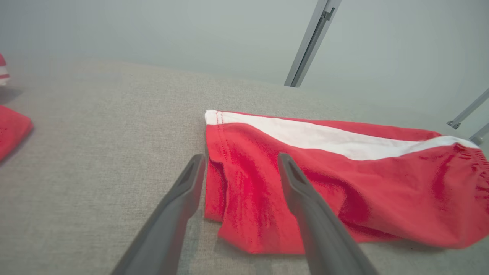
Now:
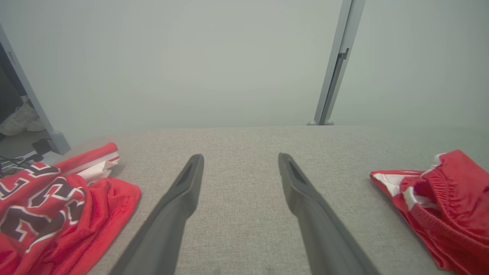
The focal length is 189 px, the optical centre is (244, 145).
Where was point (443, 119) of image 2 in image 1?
[402, 106]
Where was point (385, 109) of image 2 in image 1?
[354, 85]
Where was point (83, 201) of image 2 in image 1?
out of view
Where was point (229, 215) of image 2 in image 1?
[154, 168]
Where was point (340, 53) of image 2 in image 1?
[324, 12]
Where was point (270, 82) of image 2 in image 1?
[243, 29]
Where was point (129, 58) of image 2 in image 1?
out of view
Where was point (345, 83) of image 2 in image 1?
[323, 49]
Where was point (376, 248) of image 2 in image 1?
hidden
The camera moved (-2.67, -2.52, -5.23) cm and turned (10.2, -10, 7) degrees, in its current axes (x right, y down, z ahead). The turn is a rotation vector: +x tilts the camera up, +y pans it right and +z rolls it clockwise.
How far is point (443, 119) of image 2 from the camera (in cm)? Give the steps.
Match in image 1: (402, 106)
Lens distortion: too large to triangulate
Depth ≈ 79.8 cm
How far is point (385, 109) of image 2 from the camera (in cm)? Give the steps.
Match in image 1: (354, 85)
Lens distortion: small
Without the rotation = (354, 85) rotated by (-10.2, 10, -7) degrees = (389, 100)
Shift in y = 100 - 109 = -9 px, too small to triangulate
Depth ≈ 75.2 cm
